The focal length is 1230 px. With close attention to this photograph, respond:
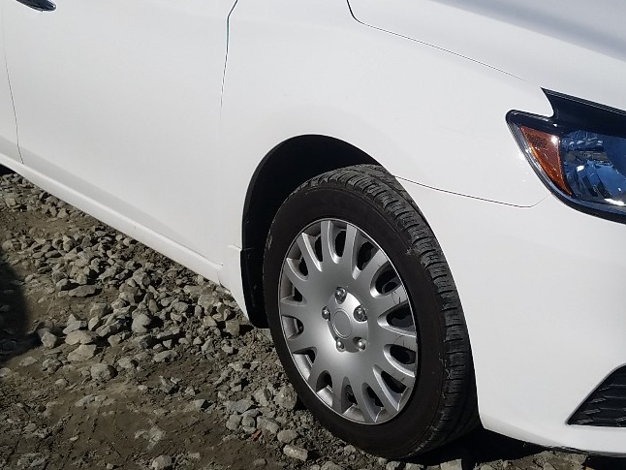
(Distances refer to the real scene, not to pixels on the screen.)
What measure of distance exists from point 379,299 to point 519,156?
0.58 meters

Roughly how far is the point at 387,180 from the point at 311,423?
86 centimetres

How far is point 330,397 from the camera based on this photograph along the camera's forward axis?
3.23 metres

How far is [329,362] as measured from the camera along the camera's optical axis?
3.18 m

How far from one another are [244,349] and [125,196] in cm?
60

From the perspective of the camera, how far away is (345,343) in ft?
10.2

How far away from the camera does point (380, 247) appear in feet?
9.54

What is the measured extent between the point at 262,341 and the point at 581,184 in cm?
162

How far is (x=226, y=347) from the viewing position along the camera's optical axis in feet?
12.8

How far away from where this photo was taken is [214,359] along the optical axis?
3840mm

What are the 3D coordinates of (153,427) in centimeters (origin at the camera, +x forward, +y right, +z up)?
(345, -44, -53)

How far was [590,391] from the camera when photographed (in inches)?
104

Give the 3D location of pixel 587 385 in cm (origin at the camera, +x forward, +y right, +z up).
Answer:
(263, 60, -33)

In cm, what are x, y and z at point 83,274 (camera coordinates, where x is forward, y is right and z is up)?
(445, -81, -14)

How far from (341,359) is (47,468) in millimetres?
821

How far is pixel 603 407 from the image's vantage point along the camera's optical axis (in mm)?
2687

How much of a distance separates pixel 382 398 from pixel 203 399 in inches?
28.5

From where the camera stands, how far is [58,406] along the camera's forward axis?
3.58 meters
